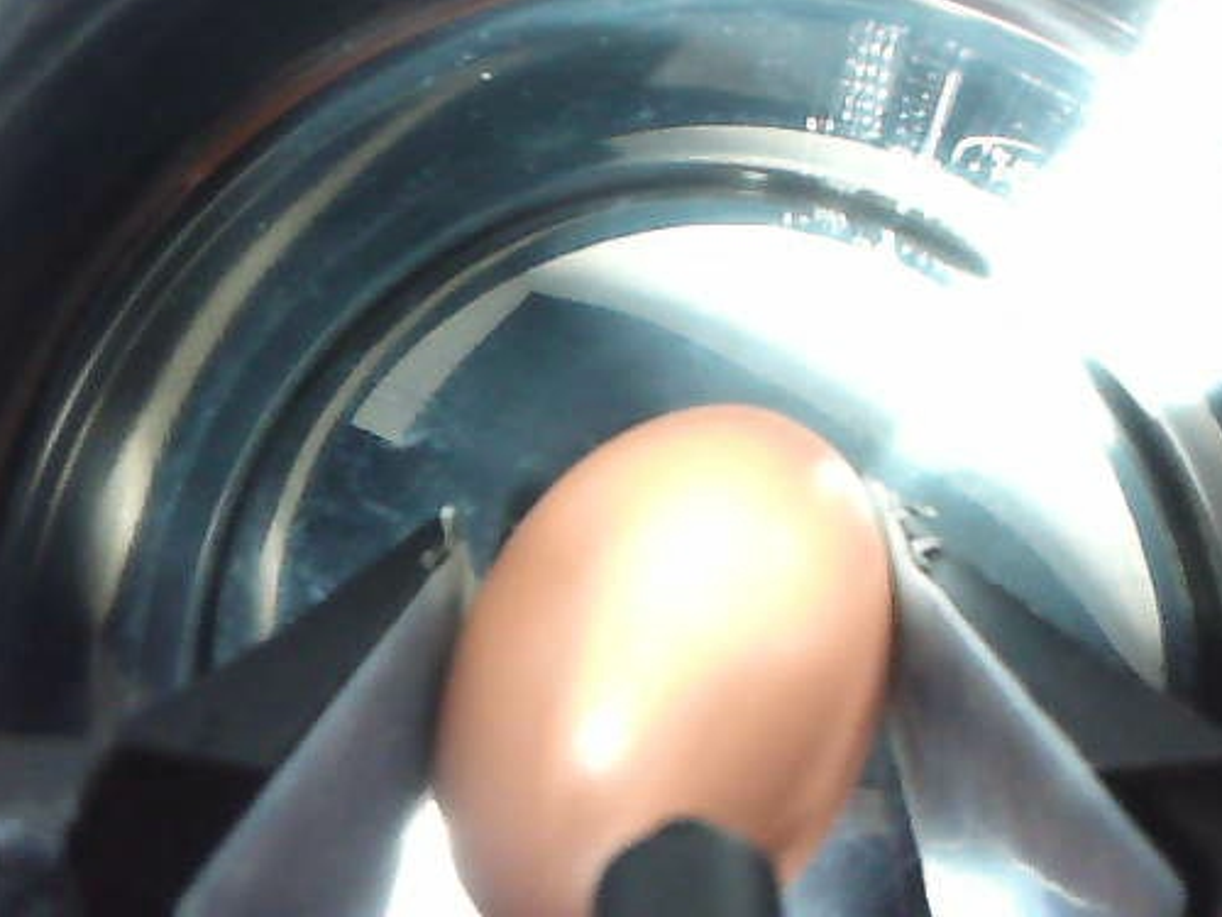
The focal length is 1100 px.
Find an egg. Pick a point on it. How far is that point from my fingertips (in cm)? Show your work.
Where the fingertips would meet: at (669, 539), depth ≈ 13.4 cm
Egg: at (670, 661), depth ≈ 9.5 cm
Forward = object depth − fingertip depth = 9.5 − 13.4 = -3.9 cm
Right of the fingertips ≈ 0.0 cm
Down from the fingertips ≈ 0.3 cm
Straight-line distance = √(forward² + right² + down²) = √((-3.9)² + 0.0² + 0.3²) = 3.9 cm
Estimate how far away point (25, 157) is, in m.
0.114
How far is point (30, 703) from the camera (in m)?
0.136
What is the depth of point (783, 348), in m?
0.162
